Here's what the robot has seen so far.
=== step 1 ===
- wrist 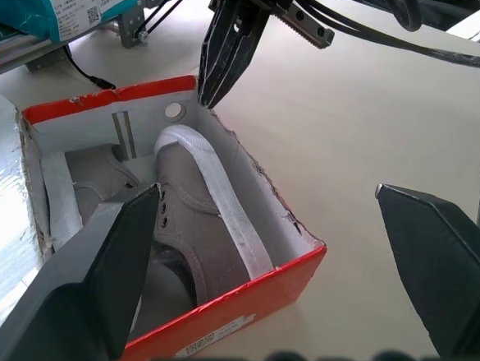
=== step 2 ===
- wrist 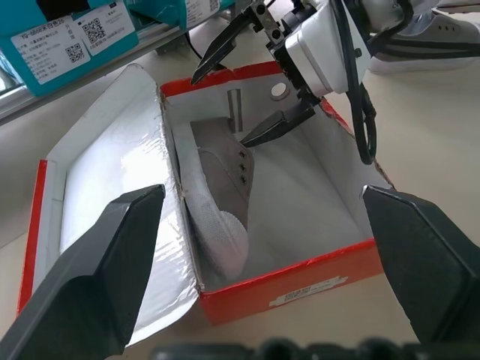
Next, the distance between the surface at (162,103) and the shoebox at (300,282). The distance is about 0.17 meters.
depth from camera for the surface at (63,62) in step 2 Somewhere near 0.27 meters.
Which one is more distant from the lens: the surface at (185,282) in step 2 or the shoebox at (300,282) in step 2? It would be the shoebox at (300,282) in step 2.
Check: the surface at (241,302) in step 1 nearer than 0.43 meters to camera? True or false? true
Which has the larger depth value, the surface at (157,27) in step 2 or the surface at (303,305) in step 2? The surface at (157,27) in step 2, I'd say.
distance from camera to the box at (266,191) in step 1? Around 0.22 meters.
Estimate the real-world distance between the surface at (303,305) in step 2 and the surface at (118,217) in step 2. That's roughly 0.19 meters.
